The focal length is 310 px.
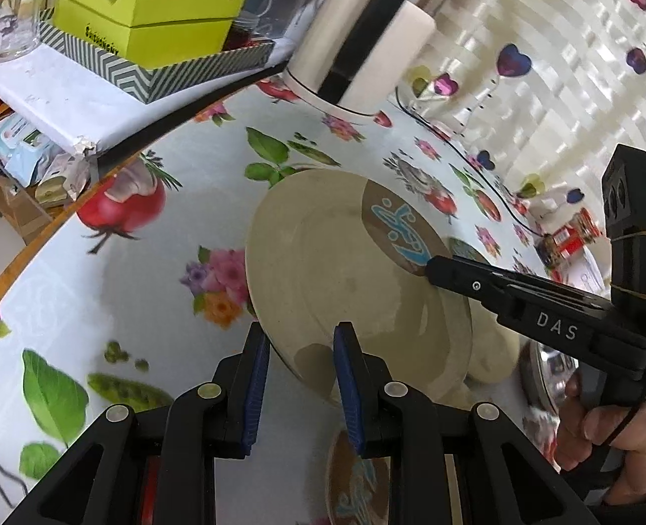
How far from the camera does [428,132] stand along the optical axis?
0.510m

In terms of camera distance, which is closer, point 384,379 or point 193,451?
point 193,451

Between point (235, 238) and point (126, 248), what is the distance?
2.84 inches

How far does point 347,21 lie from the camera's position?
261mm

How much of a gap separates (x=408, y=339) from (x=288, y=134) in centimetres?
22.5

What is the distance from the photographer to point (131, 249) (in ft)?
0.517

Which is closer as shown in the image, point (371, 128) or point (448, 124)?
point (371, 128)

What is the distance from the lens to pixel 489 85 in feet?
1.356

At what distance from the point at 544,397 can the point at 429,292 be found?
7.76 inches

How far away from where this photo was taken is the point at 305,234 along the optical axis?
0.158 meters

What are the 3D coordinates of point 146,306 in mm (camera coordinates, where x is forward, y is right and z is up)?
(148, -96, -25)

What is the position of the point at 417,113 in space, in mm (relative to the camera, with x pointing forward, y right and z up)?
(538, 192, 290)

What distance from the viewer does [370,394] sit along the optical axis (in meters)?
0.082

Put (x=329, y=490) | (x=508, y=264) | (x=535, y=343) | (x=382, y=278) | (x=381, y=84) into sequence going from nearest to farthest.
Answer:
(x=329, y=490) < (x=382, y=278) < (x=535, y=343) < (x=381, y=84) < (x=508, y=264)

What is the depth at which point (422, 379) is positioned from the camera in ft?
0.502

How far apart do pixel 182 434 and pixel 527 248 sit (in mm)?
590

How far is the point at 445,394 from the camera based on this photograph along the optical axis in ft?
0.496

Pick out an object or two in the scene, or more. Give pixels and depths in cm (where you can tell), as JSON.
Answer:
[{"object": "glass mug", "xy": [10, 18]}, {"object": "large beige plate", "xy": [330, 278], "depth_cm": 16.0}]
